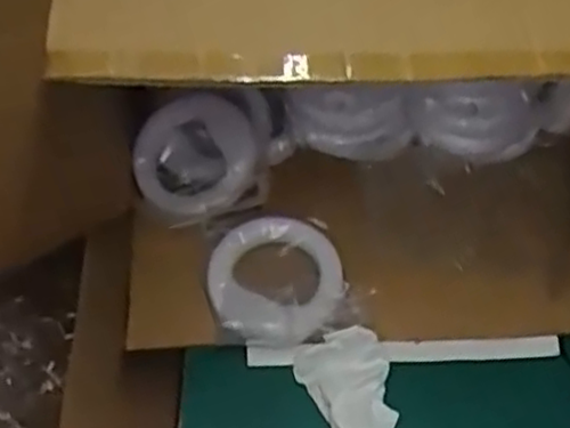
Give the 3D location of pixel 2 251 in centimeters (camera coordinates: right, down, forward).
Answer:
(-29.8, 4.0, 84.6)

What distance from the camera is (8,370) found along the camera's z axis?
1157 mm

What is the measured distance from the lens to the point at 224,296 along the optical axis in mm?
777

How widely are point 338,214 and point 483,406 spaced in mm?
248

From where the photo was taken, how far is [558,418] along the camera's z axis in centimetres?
79.3

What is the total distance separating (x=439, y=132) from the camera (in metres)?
0.884

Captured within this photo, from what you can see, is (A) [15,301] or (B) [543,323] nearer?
(B) [543,323]

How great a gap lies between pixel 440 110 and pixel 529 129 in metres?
0.118

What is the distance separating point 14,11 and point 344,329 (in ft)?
1.287

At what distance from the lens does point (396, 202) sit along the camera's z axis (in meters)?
0.838

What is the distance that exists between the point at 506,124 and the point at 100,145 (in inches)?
16.82

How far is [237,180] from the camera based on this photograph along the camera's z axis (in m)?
0.819

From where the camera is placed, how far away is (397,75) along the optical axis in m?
0.533

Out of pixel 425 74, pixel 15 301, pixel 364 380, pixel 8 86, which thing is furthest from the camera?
pixel 15 301

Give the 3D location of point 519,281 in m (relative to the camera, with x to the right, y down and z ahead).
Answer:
(0.228, 0.067, 0.787)

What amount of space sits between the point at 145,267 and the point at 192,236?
0.056 metres

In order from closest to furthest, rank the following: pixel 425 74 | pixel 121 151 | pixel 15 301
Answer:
pixel 425 74 < pixel 121 151 < pixel 15 301

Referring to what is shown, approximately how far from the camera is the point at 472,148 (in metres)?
0.905

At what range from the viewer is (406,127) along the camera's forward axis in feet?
2.903

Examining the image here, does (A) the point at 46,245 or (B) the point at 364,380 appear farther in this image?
(A) the point at 46,245

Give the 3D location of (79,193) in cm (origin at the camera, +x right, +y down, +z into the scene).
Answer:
(-21.5, -2.0, 84.4)

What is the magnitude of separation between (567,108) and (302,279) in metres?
0.317
